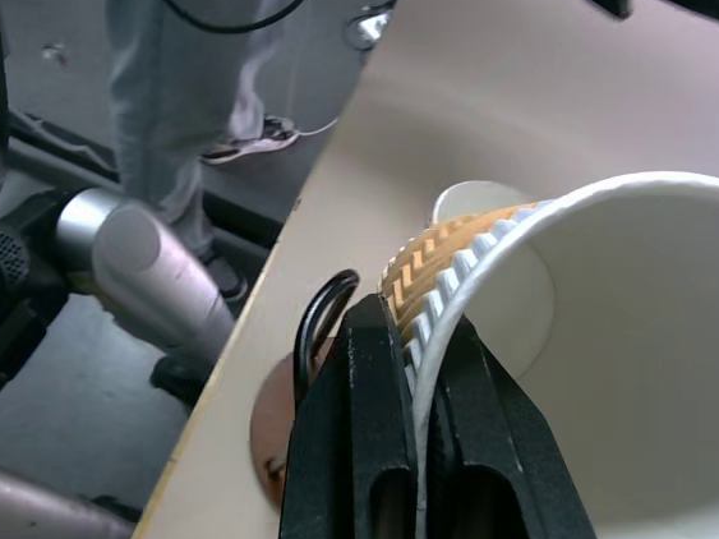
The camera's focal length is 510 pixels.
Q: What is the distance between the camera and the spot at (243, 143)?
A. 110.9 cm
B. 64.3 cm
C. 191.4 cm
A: A.
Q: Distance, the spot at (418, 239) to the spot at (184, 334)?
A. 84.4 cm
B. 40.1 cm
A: B.
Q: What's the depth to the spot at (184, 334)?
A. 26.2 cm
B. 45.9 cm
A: B.
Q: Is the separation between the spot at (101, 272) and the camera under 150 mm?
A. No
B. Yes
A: A.
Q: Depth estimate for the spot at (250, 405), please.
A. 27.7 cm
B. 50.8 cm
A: A.
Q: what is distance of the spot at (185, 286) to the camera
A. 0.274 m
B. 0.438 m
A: B.
